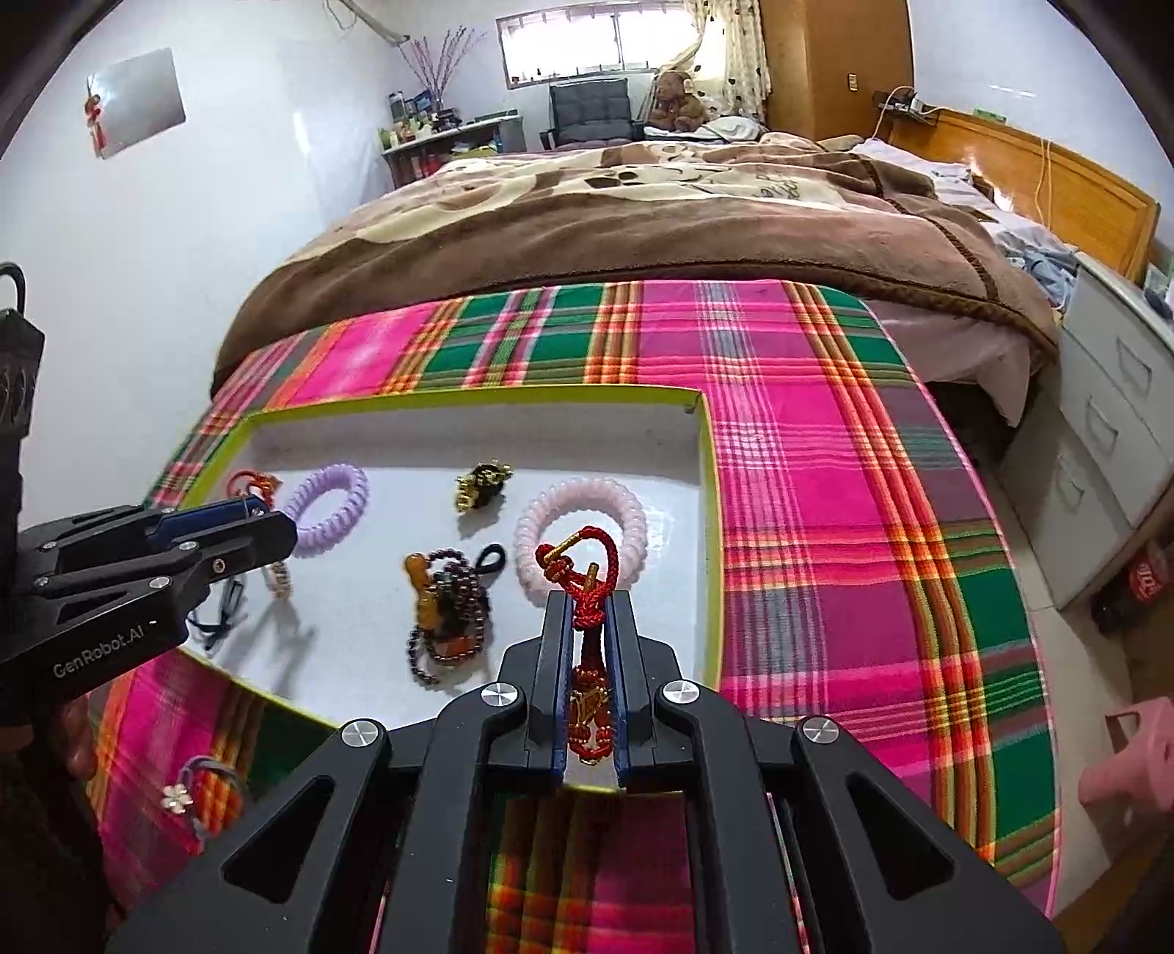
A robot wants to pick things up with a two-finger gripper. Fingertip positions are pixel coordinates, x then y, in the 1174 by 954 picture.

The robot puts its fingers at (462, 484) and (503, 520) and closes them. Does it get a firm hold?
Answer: Yes

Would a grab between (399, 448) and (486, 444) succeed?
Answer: No

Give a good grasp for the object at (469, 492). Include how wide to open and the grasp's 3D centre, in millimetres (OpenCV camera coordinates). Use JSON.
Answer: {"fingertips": [[434, 500], [541, 500]], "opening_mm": 51, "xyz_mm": [-43, 4, 193]}

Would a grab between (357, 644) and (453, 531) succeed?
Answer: No

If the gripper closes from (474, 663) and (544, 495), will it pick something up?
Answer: No

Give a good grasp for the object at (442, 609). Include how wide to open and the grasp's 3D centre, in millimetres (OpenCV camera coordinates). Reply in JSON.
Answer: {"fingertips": [[380, 582], [547, 643]], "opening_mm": 76, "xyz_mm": [-47, 43, 156]}

